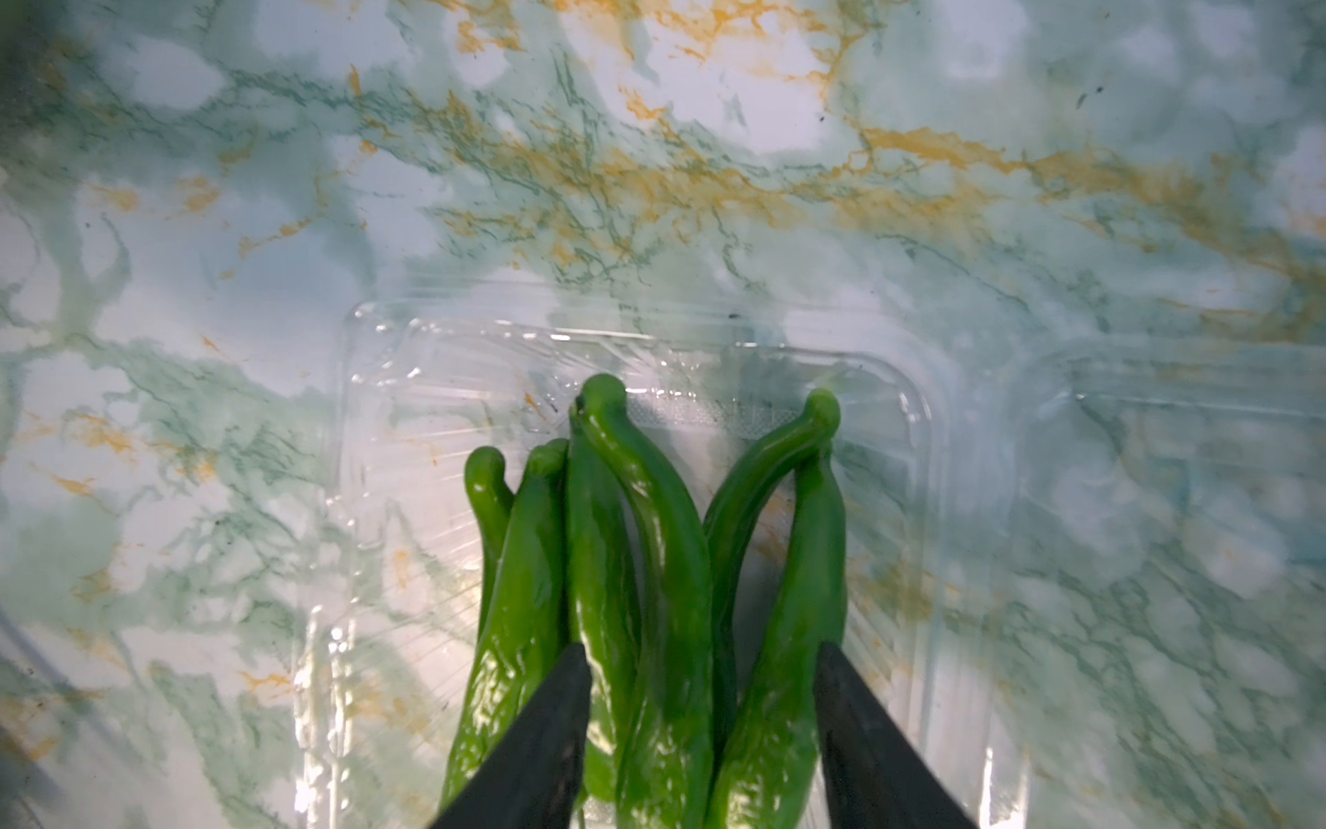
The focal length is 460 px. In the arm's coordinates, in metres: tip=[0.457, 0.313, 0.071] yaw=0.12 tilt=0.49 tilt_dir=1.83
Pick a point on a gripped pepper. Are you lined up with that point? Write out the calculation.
Gripped pepper: pixel (789, 444)
Where the gripper would land: (692, 635)
Offset right in the picture ≈ 0.027 m
Offset up in the picture ≈ 0.041 m
Picture right, in the arm's axes = (cos(yaw), sin(yaw)) = (cos(0.12), sin(0.12)) = (0.993, 0.120)
Picture up, in the arm's axes = (-sin(yaw), cos(yaw)) = (-0.120, 0.993)
Move = offset right × picture right + offset up × picture up = 0.027 × (0.993, 0.120) + 0.041 × (-0.120, 0.993) = (0.022, 0.044) m
New position = tip + move = (0.457, 0.313) + (0.022, 0.044) = (0.479, 0.357) m
Length of the move = √(0.022² + 0.044²) = 0.049 m
Lined up (within 0.02 m)? 0.049 ≥ 0.02, so no
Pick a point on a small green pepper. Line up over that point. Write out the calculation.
Small green pepper: pixel (601, 565)
Where the gripper would land: (692, 635)
Offset right in the picture ≈ -0.025 m
Offset up in the picture ≈ 0.012 m
Picture right, in the arm's axes = (cos(yaw), sin(yaw)) = (cos(0.12), sin(0.12)) = (0.993, 0.120)
Picture up, in the arm's axes = (-sin(yaw), cos(yaw)) = (-0.120, 0.993)
Move = offset right × picture right + offset up × picture up = -0.025 × (0.993, 0.120) + 0.012 × (-0.120, 0.993) = (-0.026, 0.009) m
New position = tip + move = (0.457, 0.313) + (-0.026, 0.009) = (0.431, 0.322) m
Length of the move = √((-0.026)² + 0.009²) = 0.028 m
Lined up already (within 0.02 m)? 0.028 ≥ 0.02, so no
